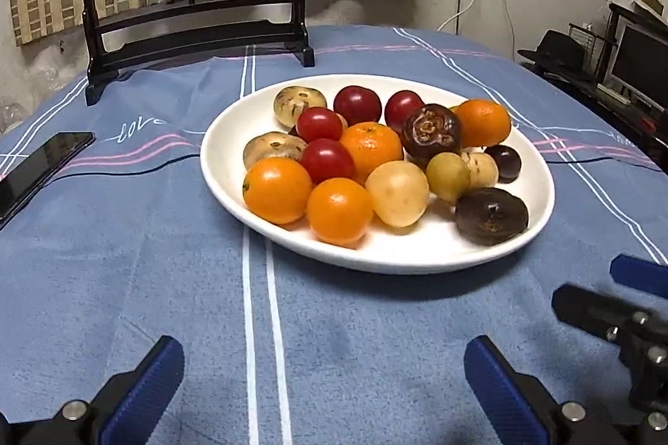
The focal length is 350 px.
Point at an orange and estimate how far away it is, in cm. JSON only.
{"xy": [277, 187], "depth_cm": 17.9}
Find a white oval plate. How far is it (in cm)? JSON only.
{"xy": [431, 246], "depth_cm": 19.4}
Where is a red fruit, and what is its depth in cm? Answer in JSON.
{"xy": [327, 159], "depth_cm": 19.3}
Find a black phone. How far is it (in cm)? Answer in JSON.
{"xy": [28, 177], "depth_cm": 24.6}
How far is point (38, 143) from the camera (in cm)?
30.1
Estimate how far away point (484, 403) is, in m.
0.09
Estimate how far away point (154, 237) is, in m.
0.20
